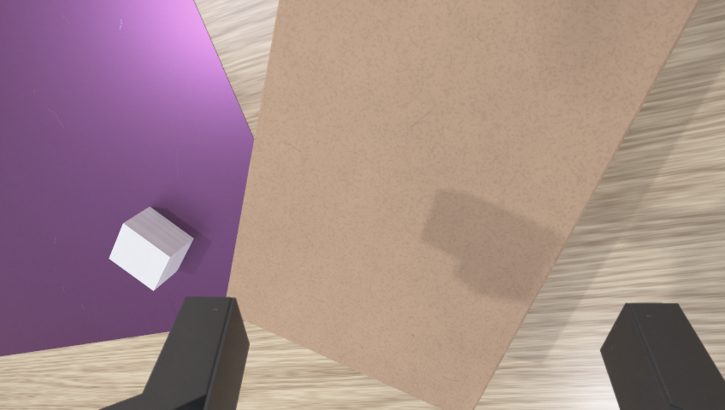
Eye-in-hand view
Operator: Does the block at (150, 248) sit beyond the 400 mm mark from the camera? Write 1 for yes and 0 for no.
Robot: 0
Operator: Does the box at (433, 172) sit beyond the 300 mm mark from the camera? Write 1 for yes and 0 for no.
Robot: 0
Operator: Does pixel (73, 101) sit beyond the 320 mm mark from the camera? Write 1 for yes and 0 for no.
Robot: 0
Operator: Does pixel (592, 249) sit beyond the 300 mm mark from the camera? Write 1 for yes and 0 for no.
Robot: 0
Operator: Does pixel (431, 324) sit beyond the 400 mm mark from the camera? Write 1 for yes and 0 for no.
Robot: 0
